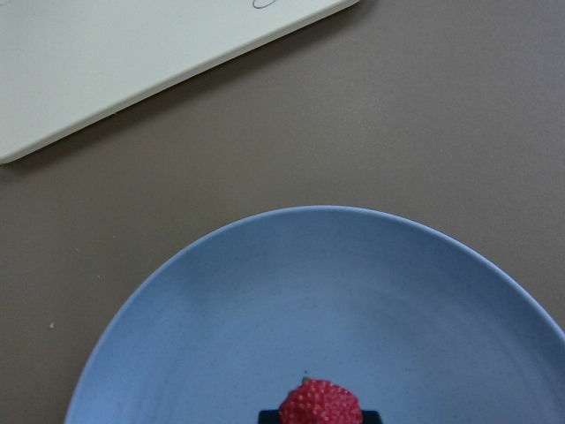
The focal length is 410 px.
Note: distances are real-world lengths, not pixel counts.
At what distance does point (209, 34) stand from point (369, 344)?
0.730ft

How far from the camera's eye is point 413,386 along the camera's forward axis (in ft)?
0.600

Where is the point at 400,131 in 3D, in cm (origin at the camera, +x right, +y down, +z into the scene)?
(6.6, -4.5, 23.2)

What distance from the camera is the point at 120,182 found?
253 millimetres

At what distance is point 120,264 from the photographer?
0.769 feet

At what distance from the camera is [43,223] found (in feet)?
0.829

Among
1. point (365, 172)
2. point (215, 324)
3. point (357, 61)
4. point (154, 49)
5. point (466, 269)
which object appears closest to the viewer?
point (466, 269)

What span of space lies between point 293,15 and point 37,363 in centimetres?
26.1

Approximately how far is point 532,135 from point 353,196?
10.0cm

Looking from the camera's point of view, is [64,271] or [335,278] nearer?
[335,278]

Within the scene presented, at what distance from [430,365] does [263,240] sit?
0.311 feet

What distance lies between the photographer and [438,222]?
0.691 ft

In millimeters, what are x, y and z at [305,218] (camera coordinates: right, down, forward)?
(11, 4, 193)

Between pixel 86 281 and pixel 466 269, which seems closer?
pixel 466 269

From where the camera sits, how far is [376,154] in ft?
0.753

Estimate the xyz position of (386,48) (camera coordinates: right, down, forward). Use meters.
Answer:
(0.063, -0.100, 0.252)

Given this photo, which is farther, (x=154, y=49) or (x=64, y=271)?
(x=154, y=49)

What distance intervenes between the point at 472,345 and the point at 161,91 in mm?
234

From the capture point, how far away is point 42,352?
225mm

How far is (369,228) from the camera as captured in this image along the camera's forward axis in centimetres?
18.8

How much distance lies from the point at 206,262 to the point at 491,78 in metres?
0.189

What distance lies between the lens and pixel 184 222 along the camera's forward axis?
236mm

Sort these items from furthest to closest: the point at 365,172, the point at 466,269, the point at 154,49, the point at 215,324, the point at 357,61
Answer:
the point at 154,49
the point at 357,61
the point at 365,172
the point at 215,324
the point at 466,269
